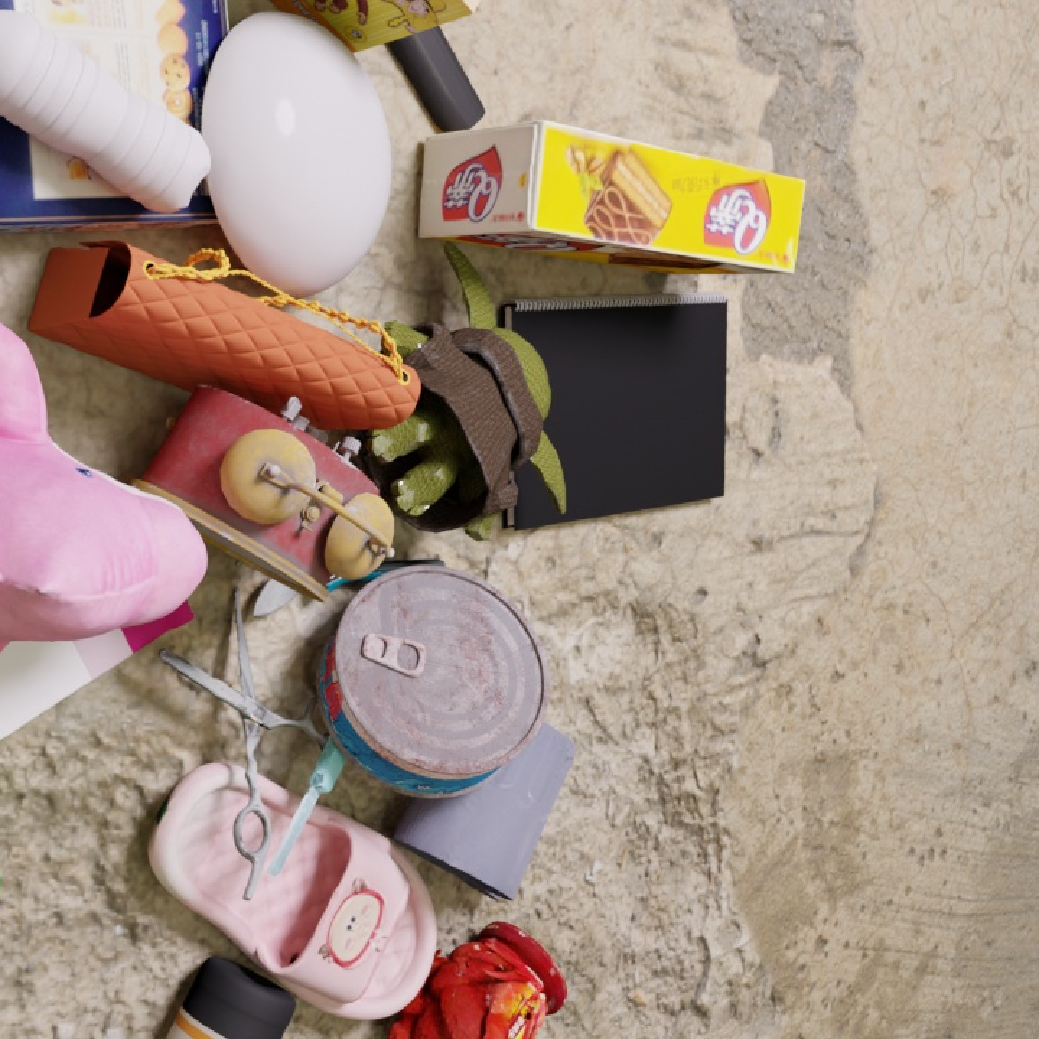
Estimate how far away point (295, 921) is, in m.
0.748
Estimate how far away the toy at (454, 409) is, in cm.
77.4
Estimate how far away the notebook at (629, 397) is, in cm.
91.0
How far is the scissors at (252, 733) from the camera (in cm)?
73.7
